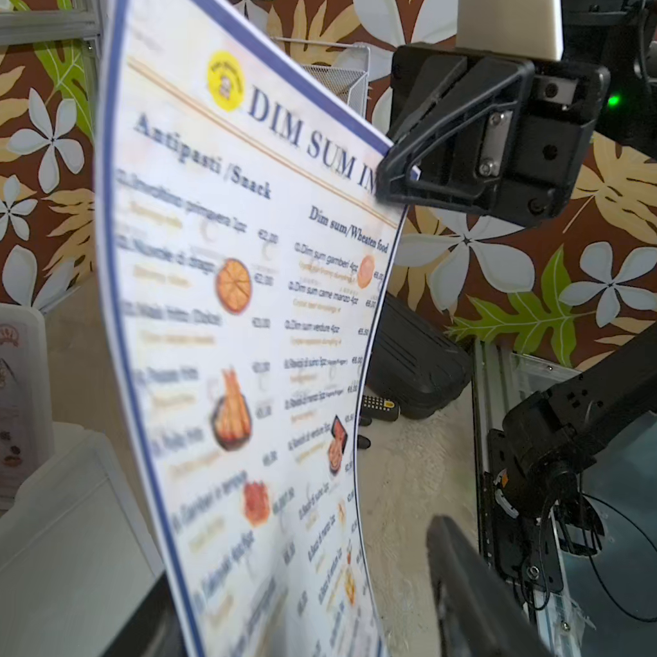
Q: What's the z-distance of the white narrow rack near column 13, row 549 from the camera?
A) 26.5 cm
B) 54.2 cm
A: A) 26.5 cm
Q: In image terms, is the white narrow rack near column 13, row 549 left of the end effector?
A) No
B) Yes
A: B) Yes
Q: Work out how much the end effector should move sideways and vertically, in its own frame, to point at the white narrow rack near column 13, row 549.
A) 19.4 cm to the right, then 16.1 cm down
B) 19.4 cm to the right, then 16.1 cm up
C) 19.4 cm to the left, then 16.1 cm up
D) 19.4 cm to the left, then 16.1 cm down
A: D) 19.4 cm to the left, then 16.1 cm down
